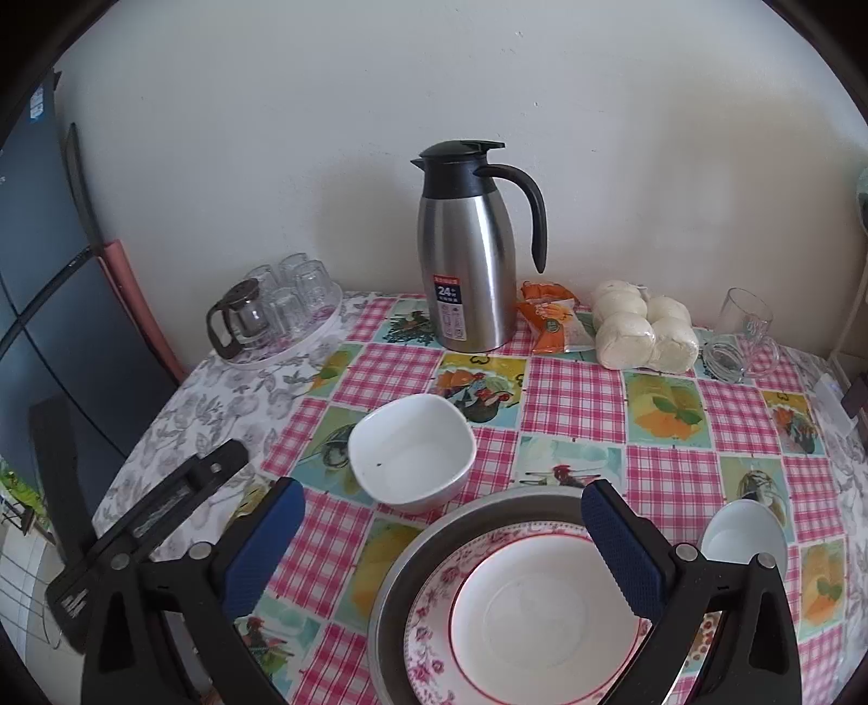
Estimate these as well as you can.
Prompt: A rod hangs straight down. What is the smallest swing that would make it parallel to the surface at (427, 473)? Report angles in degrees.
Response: 88°

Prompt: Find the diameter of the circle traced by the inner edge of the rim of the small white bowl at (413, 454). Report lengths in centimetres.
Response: 10.7 cm

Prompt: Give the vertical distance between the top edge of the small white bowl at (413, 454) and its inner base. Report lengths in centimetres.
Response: 5.9 cm

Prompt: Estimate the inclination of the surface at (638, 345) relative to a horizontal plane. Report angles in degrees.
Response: 90°

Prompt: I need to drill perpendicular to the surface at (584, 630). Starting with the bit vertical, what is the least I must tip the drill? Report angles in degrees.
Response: 8°

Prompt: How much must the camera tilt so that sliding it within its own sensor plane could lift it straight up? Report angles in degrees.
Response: 40°

